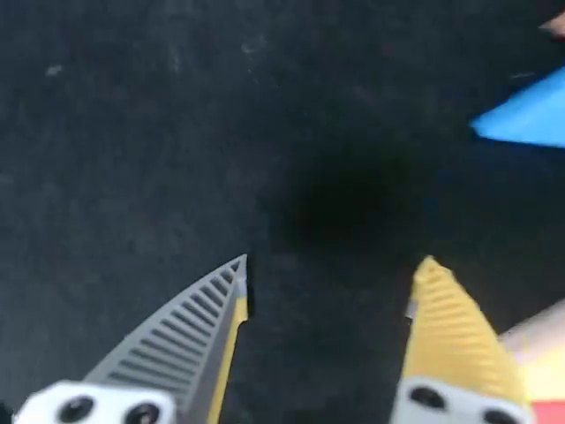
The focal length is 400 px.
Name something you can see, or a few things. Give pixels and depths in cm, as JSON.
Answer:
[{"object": "blue triangle", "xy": [530, 119], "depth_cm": 9.6}]

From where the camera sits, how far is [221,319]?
0.312 feet

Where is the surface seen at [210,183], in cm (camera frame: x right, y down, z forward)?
(-1.9, -0.7, 12.3)

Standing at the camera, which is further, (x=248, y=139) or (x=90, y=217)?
(x=90, y=217)

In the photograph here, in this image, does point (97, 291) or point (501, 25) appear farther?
point (97, 291)

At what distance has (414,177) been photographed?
116 millimetres

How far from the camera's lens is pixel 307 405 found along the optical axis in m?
0.200

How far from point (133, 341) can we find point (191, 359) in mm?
14

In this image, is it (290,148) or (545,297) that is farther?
(545,297)

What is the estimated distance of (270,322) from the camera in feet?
0.532

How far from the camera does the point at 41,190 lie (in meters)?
0.130

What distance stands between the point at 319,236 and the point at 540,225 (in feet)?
0.220

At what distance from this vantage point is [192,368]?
81 millimetres

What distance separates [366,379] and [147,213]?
12.2 cm

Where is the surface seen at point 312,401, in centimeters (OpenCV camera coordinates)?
(1.9, 9.5, 19.7)

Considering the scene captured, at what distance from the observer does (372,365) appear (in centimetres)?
17.4

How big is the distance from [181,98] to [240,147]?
2.1 cm

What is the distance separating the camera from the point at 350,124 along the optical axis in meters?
0.108
